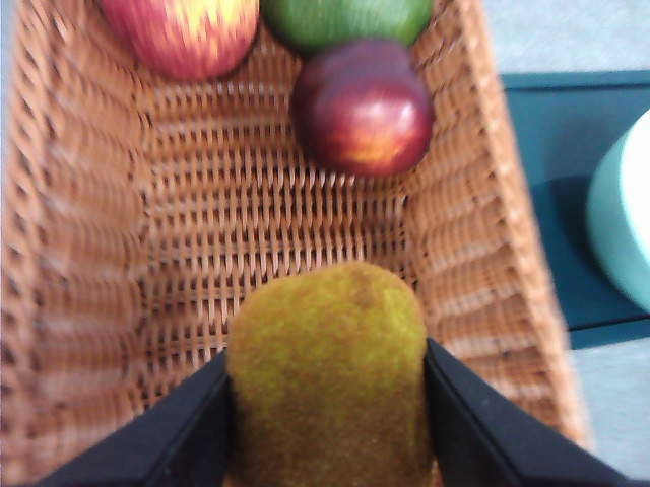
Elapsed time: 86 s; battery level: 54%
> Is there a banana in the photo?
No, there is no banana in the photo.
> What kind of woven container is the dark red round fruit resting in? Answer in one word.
Basket
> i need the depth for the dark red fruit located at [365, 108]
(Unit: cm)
19.0cm.
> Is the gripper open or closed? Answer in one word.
Open
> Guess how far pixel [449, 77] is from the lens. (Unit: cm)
22.0cm.
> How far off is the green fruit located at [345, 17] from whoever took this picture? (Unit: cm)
21.3cm.
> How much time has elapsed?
The elapsed time is 86 s.
